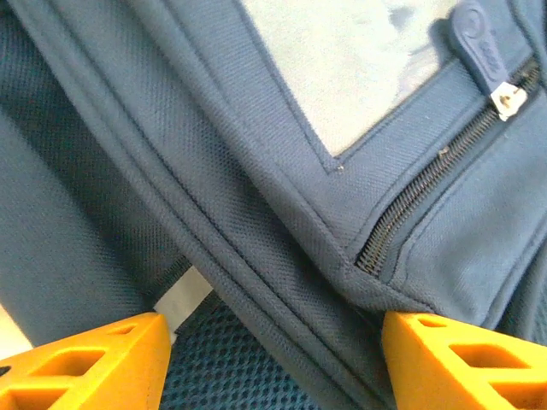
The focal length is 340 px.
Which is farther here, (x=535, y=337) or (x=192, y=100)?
(x=535, y=337)

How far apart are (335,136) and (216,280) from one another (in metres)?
0.059

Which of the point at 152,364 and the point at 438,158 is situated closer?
the point at 152,364

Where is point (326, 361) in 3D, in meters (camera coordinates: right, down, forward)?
(0.015, 0.041, 0.088)

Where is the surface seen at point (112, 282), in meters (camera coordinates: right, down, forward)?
(-0.042, 0.020, 0.088)

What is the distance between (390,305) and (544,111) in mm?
115

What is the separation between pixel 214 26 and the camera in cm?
8.2

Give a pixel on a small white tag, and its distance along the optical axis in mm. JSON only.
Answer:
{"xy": [184, 299], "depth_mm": 99}

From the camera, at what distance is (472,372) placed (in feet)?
0.193

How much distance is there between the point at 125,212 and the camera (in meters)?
0.099

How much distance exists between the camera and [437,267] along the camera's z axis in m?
0.103

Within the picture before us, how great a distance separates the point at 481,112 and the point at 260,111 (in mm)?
94

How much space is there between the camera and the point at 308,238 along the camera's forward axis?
0.088 m

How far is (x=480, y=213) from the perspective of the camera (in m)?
0.116

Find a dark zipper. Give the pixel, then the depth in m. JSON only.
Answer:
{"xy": [413, 192], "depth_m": 0.108}

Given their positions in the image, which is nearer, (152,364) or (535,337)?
(152,364)

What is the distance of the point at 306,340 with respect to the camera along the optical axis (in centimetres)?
8.6

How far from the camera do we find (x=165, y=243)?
0.099 metres

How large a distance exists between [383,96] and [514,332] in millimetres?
97
